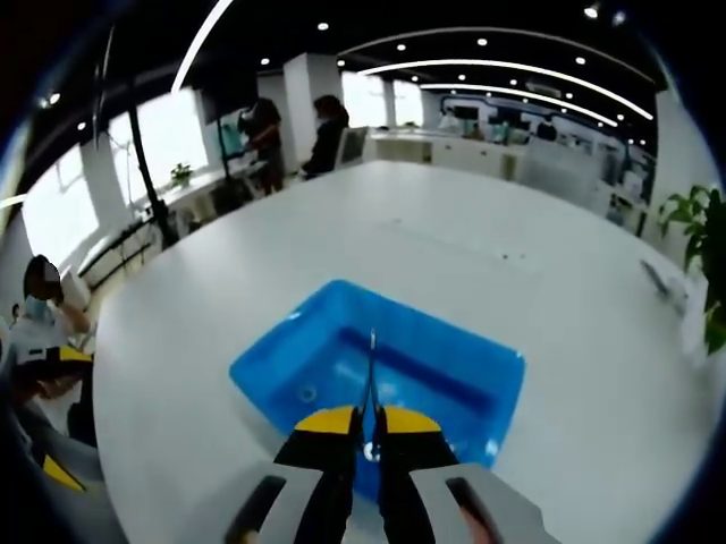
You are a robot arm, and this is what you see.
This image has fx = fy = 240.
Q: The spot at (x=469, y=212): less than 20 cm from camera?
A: no
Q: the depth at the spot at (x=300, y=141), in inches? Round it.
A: The depth is 121 in.
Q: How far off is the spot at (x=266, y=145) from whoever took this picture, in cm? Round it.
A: I'd estimate 173 cm.
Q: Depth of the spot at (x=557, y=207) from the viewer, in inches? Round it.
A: Roughly 20 in from the viewpoint.
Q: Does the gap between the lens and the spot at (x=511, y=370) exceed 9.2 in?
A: no
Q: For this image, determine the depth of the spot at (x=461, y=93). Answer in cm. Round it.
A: It's 378 cm away.
